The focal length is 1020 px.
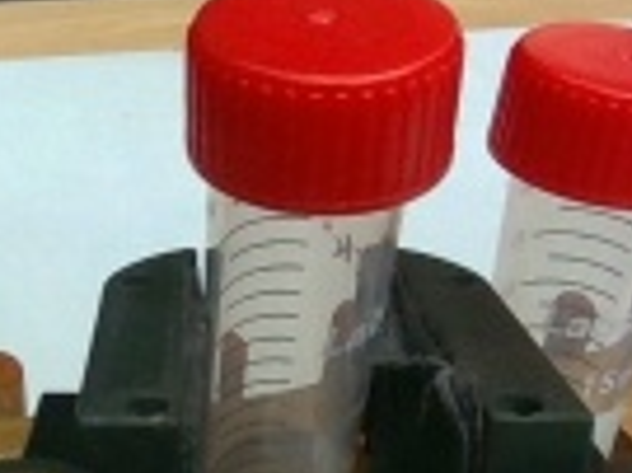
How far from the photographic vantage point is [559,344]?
3.71 inches

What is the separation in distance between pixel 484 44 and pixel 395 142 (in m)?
0.357

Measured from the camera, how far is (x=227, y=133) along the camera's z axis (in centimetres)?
7.4

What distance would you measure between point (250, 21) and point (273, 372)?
28 mm

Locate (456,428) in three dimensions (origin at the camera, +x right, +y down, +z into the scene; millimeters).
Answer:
(10, 14, 76)

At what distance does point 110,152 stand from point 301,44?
0.850 feet

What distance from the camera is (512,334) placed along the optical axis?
9.1cm

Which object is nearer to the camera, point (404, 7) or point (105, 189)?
point (404, 7)

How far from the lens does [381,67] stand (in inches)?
2.82

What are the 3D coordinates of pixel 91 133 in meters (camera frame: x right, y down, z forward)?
(-0.074, -0.034, 0.331)

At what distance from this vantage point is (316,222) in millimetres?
77

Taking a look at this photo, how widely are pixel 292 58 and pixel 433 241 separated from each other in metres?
0.236

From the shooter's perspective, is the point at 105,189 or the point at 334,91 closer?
the point at 334,91

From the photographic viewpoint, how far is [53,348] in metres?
0.247

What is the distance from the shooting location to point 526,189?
0.101 metres

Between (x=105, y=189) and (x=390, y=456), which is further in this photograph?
(x=105, y=189)

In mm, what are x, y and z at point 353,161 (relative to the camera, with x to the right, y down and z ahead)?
(2, -5, 73)

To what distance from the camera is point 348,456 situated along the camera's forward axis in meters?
0.089

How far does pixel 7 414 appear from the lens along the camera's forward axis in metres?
0.136

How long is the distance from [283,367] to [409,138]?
0.022 metres

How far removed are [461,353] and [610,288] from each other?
26mm
